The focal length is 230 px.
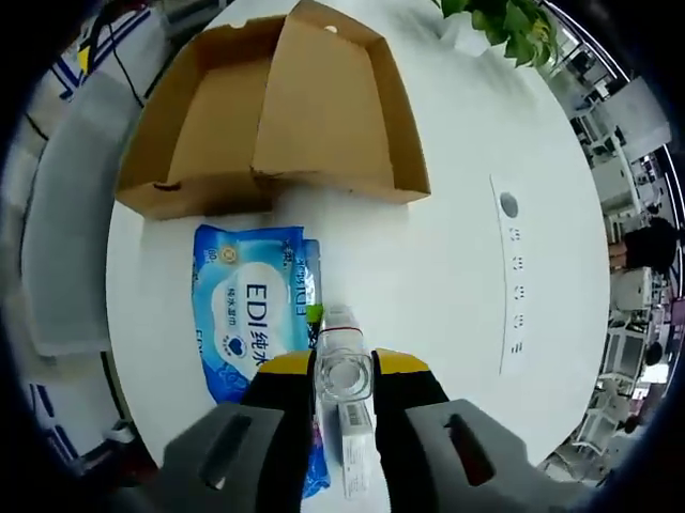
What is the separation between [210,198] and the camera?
171 millimetres

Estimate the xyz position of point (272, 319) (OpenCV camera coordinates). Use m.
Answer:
(-0.059, 0.055, 0.174)

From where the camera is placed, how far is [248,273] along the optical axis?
17.6 cm

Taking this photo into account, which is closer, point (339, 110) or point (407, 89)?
point (339, 110)

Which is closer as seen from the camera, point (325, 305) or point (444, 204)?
point (325, 305)

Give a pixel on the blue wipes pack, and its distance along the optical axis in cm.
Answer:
[247,314], 17.3 cm

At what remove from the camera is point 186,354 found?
0.633ft

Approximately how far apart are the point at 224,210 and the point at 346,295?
0.500ft

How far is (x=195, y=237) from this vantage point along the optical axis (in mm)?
169

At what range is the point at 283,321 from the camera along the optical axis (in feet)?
0.572

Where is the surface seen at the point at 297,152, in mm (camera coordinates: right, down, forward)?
(-37, -80, 164)

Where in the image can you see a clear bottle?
(343, 353)

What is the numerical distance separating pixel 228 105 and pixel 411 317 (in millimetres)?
363

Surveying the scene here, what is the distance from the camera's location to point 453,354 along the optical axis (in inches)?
8.89

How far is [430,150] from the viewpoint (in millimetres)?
261

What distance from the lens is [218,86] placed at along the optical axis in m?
0.240

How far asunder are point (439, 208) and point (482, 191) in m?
0.084

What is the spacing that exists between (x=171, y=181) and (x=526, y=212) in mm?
512

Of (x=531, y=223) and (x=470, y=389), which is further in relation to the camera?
(x=531, y=223)
